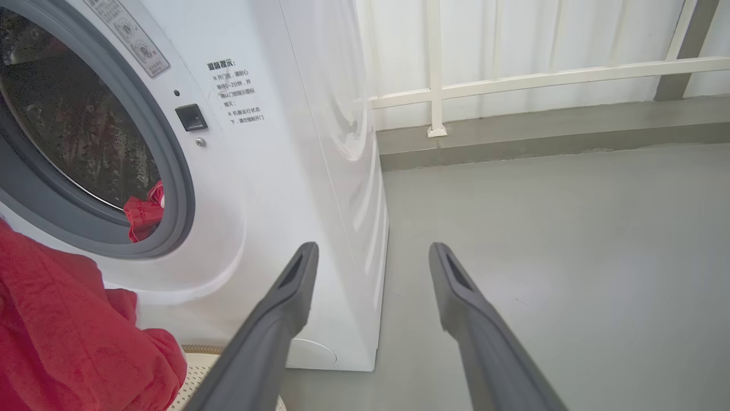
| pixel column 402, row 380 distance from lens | 472 mm |
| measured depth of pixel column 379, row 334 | 546 mm |
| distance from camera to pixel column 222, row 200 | 290 mm |
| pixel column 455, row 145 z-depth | 1003 mm |
